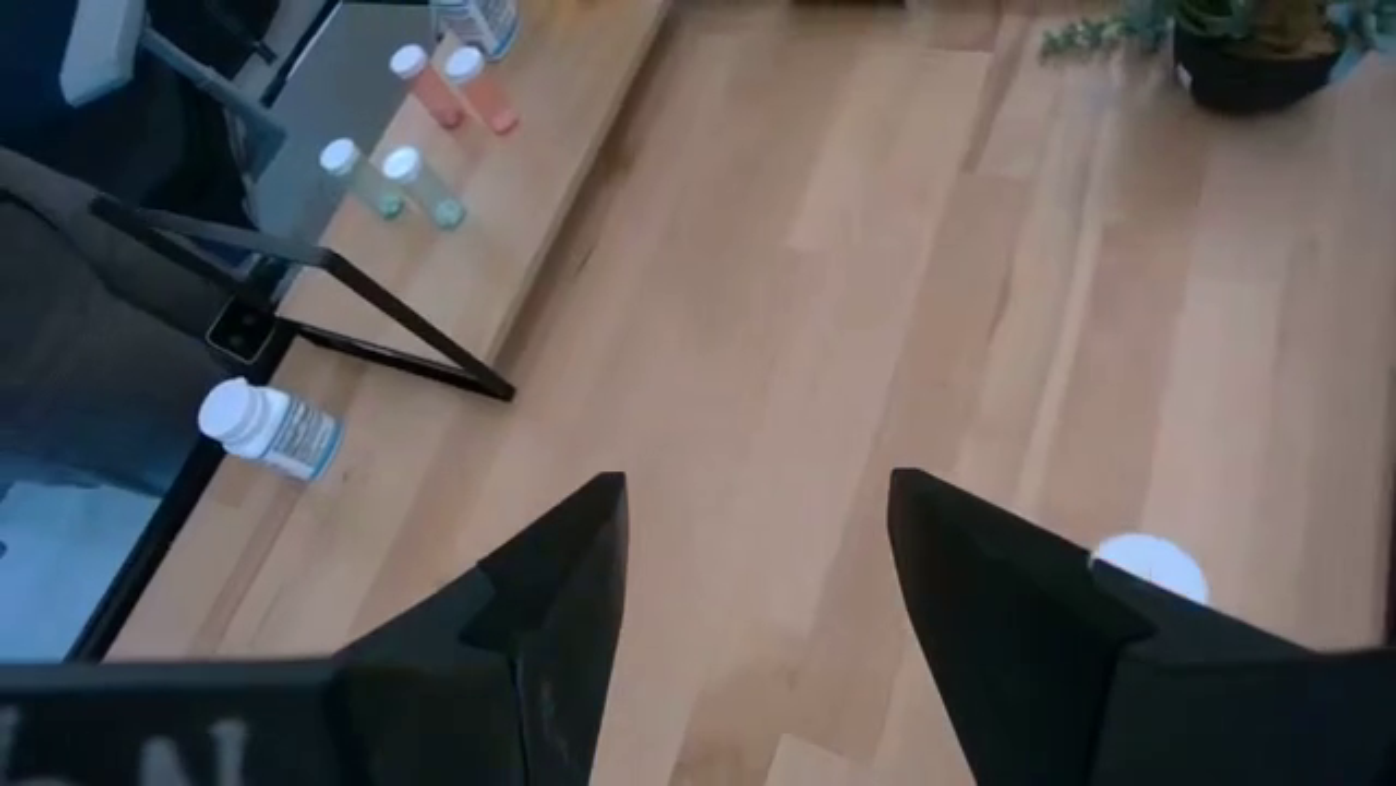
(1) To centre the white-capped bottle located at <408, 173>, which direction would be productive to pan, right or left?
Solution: left
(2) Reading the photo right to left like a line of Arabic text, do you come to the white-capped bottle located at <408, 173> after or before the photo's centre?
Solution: after
